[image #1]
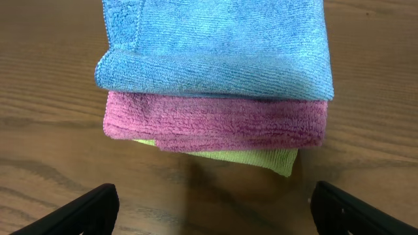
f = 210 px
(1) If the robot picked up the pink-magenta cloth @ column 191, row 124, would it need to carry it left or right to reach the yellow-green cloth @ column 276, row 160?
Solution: right
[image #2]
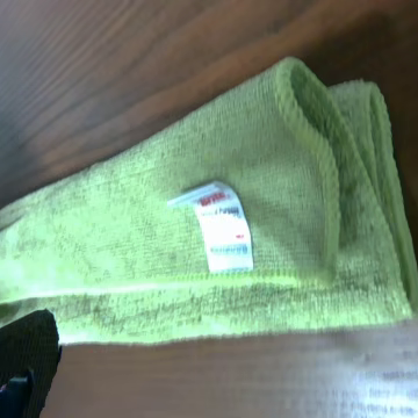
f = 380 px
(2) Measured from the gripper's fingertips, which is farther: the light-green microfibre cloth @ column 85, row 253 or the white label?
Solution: light-green microfibre cloth
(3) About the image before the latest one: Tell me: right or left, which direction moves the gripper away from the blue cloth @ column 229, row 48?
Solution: left
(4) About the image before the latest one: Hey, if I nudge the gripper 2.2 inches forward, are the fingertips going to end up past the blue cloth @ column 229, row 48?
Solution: nope
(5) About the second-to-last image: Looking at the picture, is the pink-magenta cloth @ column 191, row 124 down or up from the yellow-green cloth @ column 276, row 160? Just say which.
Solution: up
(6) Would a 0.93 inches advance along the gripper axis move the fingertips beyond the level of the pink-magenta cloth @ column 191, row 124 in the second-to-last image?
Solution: nope
